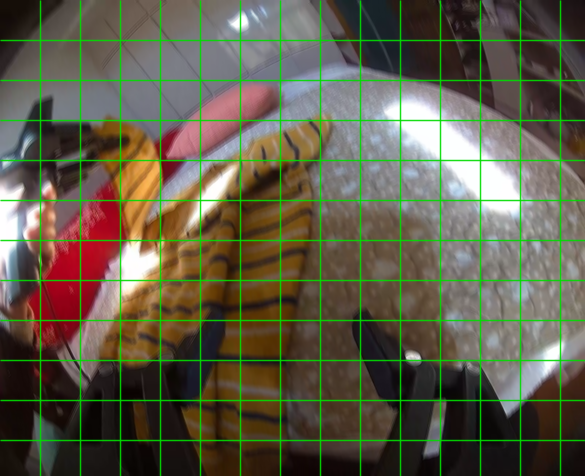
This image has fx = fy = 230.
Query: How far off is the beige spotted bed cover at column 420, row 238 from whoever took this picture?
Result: The beige spotted bed cover at column 420, row 238 lies at roughly 5.3 inches from the camera.
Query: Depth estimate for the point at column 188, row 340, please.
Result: The camera sees the point at column 188, row 340 at a depth of 3.3 inches.
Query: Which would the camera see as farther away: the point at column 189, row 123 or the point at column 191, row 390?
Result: Out of the point at column 189, row 123 and the point at column 191, row 390, the one further from the camera is the point at column 189, row 123.
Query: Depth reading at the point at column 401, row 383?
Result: Measured from the camera, the point at column 401, row 383 is 2.4 inches away.
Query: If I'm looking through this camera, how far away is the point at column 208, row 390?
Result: The range from the camera to the point at column 208, row 390 is 5.5 inches.
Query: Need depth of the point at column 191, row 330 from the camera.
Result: The camera sees the point at column 191, row 330 at a depth of 6.7 inches.
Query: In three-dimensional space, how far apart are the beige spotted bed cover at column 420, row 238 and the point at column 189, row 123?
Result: distance from the beige spotted bed cover at column 420, row 238 to the point at column 189, row 123 is roughly 30.6 inches
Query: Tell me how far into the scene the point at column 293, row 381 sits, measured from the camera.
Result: The z-distance from the camera to the point at column 293, row 381 is 5.1 inches.
